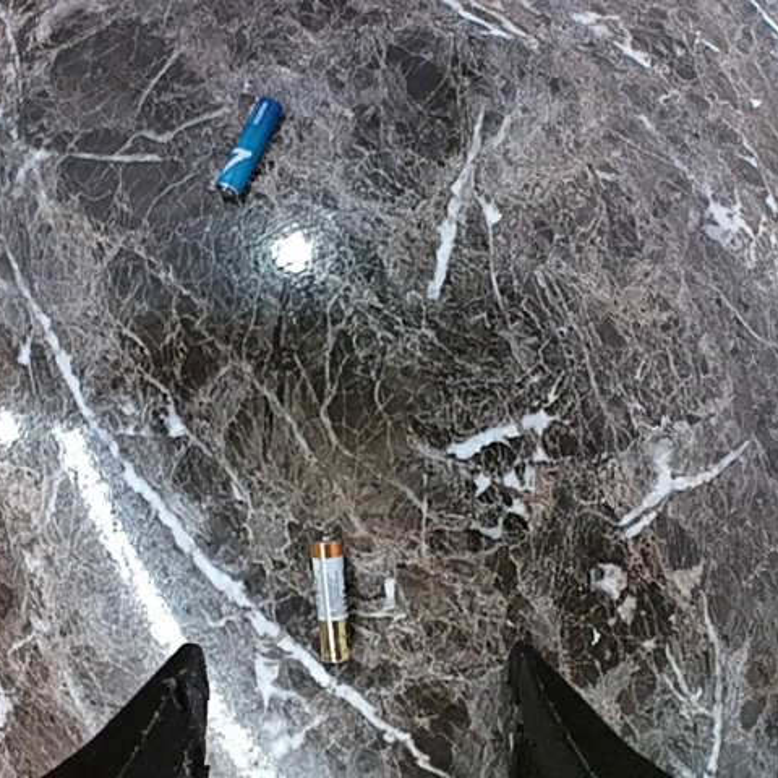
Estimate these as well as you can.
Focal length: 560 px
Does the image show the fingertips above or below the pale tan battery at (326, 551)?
below
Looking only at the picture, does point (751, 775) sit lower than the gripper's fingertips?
yes
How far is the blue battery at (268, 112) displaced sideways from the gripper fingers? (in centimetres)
3.3 cm left
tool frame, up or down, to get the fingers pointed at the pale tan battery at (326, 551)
down
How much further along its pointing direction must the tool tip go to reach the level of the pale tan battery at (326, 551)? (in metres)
0.074 m
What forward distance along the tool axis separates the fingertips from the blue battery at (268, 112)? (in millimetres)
158 mm
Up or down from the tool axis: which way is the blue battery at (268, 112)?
up
